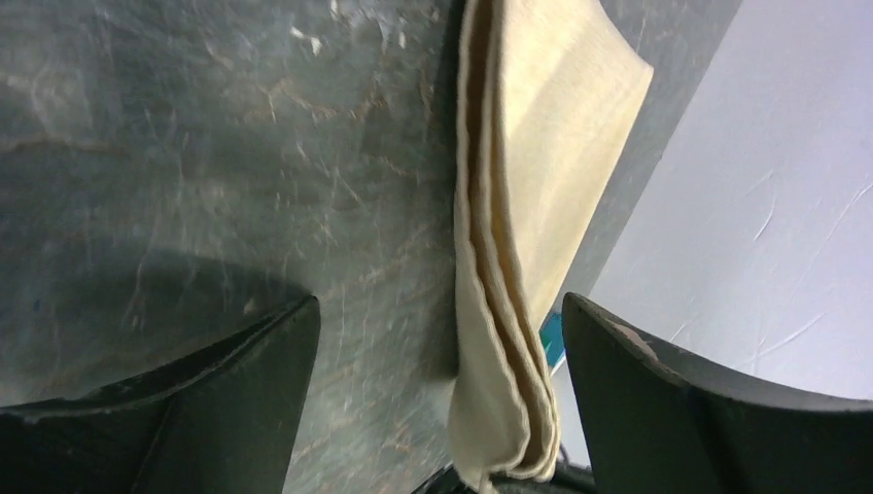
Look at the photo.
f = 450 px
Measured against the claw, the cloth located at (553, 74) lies right.
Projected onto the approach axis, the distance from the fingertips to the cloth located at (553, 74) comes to 11.0cm.
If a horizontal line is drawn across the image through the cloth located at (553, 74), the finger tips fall below it.
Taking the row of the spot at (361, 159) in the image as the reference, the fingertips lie below it.
